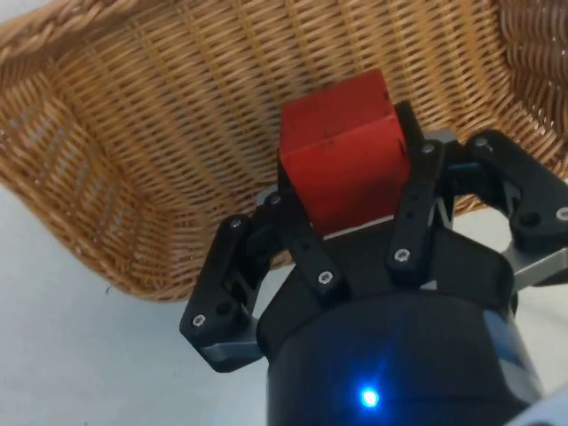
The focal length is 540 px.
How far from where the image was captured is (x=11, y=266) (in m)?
0.408

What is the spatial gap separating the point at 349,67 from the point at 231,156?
9.0cm

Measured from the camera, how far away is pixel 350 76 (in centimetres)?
30.8

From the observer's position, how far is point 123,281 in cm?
33.7

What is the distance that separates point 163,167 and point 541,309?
342 mm

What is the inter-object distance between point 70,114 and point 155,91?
5.1cm

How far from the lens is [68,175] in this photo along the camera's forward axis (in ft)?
1.011

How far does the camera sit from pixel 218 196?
0.357 metres

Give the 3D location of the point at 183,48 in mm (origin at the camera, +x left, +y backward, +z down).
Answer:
(55, -292, -94)

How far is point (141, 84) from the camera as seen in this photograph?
11.93 inches

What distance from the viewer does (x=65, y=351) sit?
1.575 feet

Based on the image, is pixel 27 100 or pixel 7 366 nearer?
pixel 27 100

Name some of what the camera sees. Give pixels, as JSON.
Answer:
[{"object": "cube", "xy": [344, 146]}]

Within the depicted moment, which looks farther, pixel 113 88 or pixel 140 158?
pixel 140 158

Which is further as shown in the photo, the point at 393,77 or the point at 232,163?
the point at 232,163

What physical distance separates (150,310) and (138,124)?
0.607 feet

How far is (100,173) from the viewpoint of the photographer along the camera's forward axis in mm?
328

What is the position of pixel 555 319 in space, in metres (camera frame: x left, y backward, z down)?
(-0.236, -0.478, 0.085)
